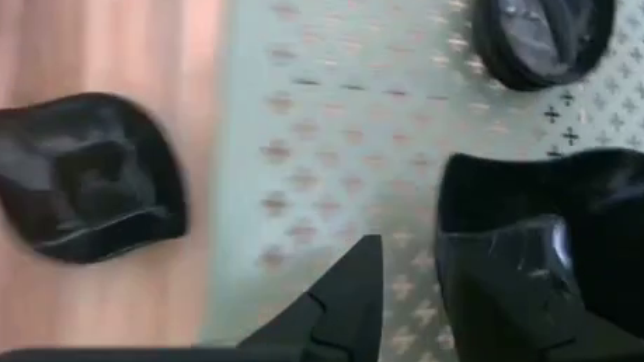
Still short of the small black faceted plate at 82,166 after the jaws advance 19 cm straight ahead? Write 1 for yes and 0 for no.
0
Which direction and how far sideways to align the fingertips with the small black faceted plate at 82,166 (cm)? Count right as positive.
-16.1
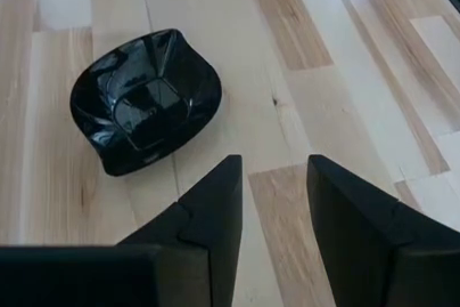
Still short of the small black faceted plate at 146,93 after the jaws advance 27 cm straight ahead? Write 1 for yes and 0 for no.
0
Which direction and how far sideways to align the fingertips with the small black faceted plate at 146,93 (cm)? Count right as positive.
-7.2
